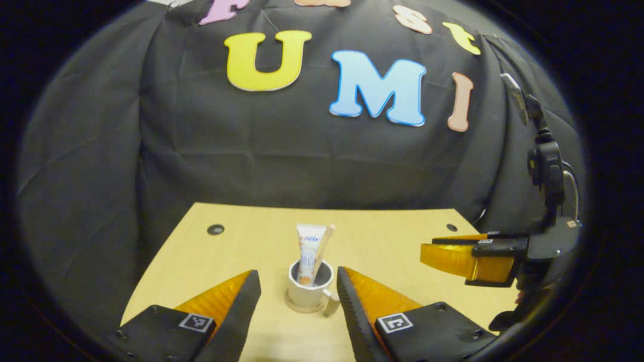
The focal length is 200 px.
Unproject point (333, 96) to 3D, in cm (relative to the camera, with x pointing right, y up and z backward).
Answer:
(4.4, 31.3, -56.7)

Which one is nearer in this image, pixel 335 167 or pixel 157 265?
pixel 157 265

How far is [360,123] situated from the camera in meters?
0.609

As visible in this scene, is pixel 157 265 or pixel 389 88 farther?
pixel 389 88

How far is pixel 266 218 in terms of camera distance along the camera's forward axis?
582 mm

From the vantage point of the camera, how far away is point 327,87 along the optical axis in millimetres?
552

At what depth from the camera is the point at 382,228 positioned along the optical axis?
0.561m

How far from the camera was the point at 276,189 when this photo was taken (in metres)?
0.713

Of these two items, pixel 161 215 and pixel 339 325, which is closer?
pixel 339 325

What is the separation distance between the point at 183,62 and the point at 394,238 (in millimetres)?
1005

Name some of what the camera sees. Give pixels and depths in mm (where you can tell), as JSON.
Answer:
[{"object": "coaster", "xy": [300, 309], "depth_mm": 291}, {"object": "toothpaste", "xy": [307, 251]}, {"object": "desktop", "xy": [397, 234], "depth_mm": 544}]

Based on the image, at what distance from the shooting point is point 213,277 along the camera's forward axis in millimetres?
341

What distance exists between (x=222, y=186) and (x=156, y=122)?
441 millimetres

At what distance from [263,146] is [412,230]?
598 mm

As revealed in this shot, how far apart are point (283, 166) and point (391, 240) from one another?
0.457 m

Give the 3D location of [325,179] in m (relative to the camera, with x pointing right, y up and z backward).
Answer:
(0.013, 0.008, -0.698)

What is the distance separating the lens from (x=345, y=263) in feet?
1.387

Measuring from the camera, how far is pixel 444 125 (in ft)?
1.948
